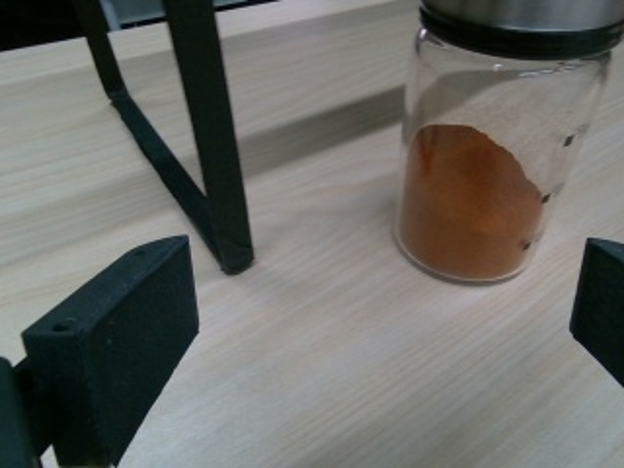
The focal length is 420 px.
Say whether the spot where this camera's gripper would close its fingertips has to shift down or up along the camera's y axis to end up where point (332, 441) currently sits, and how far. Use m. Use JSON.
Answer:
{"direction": "down", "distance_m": 0.064}

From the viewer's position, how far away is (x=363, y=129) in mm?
293

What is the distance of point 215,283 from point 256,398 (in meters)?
0.061

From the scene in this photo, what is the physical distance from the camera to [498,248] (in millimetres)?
178

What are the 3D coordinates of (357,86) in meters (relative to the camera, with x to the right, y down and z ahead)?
(0.038, -0.121, 0.345)

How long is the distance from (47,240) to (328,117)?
0.189 meters

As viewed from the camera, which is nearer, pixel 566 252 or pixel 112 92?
pixel 566 252

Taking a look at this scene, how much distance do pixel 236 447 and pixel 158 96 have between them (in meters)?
0.272

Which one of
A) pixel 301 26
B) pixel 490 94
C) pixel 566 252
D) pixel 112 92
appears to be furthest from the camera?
pixel 301 26

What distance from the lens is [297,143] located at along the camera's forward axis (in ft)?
0.924

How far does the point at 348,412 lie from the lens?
152mm

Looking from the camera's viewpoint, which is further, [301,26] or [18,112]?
[301,26]

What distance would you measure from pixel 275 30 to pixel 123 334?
1.432 ft

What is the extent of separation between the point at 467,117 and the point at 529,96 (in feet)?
0.071

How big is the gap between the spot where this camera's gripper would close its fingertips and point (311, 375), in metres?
0.071

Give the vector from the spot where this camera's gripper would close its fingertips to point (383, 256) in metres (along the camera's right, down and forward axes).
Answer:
(0.016, 0.003, 0.092)

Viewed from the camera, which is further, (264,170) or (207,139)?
(264,170)

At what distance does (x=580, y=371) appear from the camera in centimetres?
15.5

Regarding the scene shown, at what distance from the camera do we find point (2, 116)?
320 mm

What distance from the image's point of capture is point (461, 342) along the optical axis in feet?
0.554

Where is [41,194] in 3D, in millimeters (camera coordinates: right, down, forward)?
(-152, -23, 251)

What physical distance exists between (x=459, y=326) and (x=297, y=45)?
1.098 ft

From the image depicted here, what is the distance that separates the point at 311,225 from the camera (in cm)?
22.3

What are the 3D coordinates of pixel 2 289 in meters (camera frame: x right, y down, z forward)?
(-0.139, 0.025, 0.201)

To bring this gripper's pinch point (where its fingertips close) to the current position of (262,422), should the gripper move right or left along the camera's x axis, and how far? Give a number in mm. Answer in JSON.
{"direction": "left", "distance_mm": 36}

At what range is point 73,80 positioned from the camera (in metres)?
0.366

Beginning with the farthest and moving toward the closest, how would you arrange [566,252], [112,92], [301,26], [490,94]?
[301,26] → [112,92] → [566,252] → [490,94]
